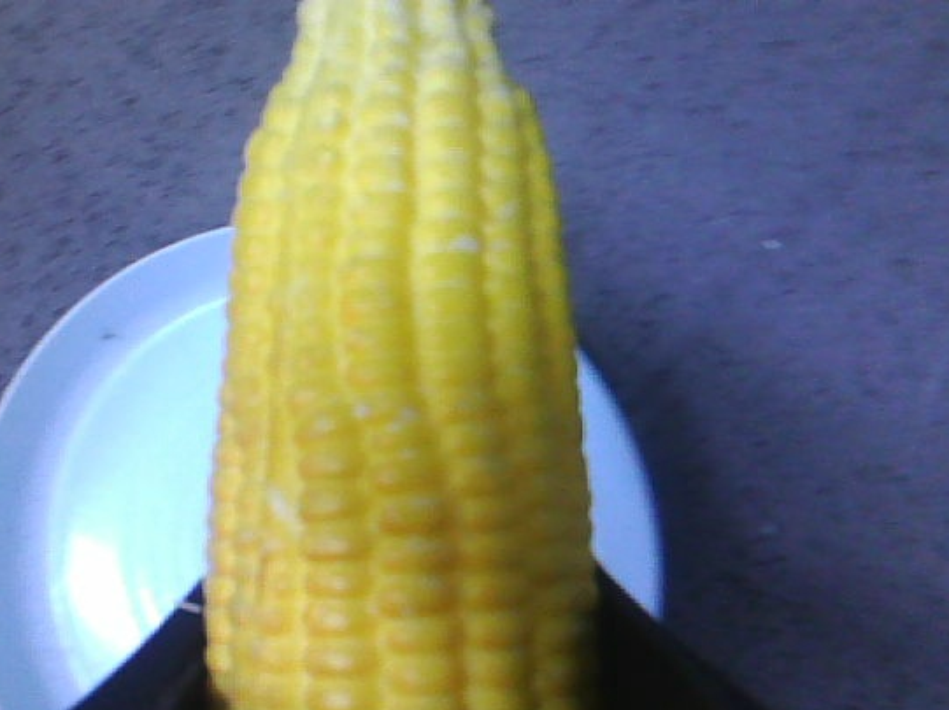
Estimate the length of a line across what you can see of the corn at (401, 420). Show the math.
Real size ≈ 3.9 cm
Edge pixels: (221, 420), (581, 420)
Size in pixels = 581 - 221 = 360 px
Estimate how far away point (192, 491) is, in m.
0.25
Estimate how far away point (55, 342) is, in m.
0.25
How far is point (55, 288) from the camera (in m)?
0.27
